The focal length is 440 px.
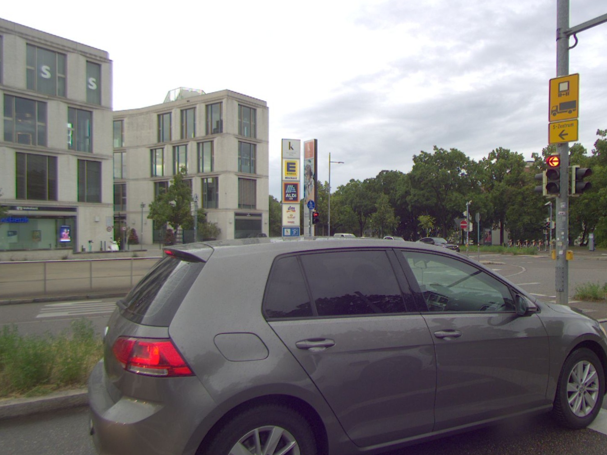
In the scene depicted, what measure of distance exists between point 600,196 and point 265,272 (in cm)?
5427

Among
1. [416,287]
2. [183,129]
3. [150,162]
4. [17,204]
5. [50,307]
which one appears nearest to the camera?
[416,287]

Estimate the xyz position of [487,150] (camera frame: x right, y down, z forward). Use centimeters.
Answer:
(3037, -1213, 7076)

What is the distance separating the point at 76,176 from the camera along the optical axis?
38.3 meters

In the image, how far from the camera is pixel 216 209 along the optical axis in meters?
49.7

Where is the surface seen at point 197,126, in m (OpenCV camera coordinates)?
(-11.71, -10.99, 51.45)

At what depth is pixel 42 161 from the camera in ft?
119

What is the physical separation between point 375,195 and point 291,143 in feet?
105

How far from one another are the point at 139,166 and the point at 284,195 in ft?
86.4

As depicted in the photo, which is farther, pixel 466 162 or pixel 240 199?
pixel 466 162

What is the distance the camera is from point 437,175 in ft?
189

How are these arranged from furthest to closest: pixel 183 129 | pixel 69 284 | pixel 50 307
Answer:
pixel 183 129, pixel 69 284, pixel 50 307

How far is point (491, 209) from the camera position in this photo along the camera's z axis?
6271cm

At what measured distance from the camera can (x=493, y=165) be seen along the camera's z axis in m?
66.8

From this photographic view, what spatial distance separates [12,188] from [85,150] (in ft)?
19.5

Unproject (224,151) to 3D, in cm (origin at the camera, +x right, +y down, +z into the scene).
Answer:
(-839, -786, 4904)

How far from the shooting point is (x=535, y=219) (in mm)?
53867

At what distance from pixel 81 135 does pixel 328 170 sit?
23808mm

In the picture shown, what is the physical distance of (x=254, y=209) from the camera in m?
52.4

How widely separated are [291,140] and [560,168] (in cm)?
3578

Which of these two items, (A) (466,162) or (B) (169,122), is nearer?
(B) (169,122)

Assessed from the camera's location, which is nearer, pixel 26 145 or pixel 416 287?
pixel 416 287

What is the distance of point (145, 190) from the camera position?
187ft
